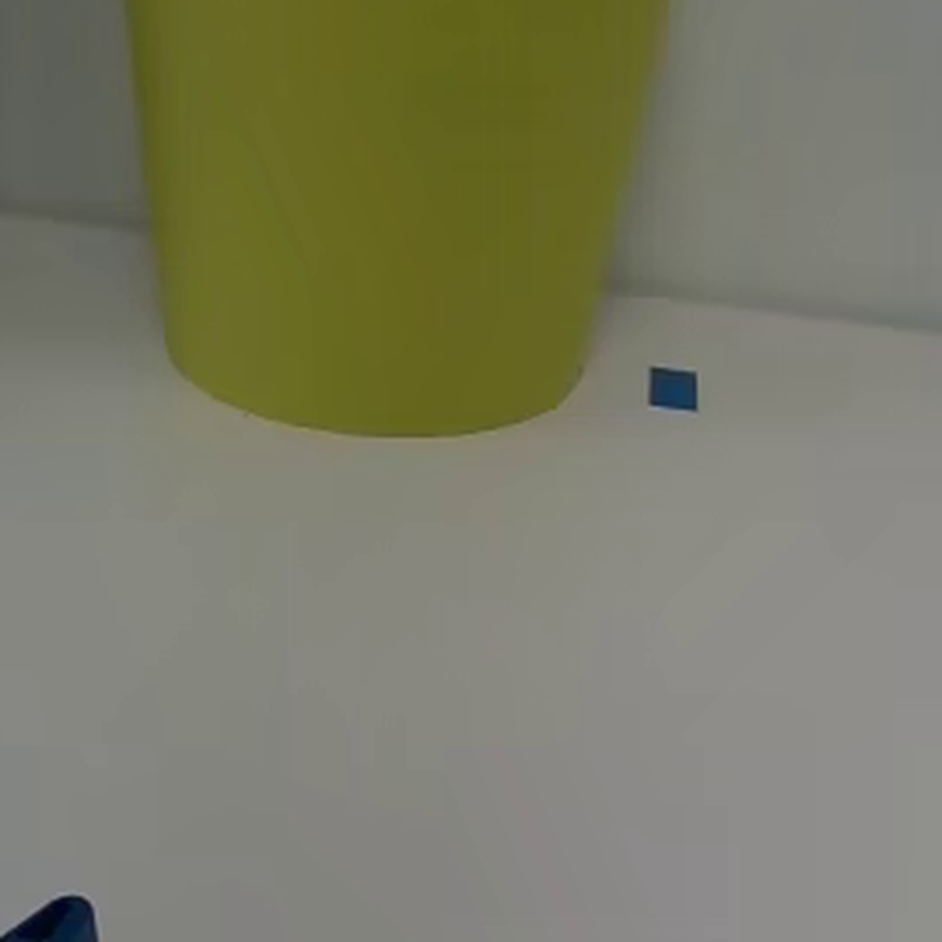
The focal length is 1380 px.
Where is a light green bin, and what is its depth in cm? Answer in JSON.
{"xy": [393, 29], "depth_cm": 38.8}
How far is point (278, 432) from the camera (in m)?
0.46
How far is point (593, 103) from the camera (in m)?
0.43
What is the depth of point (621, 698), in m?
0.35
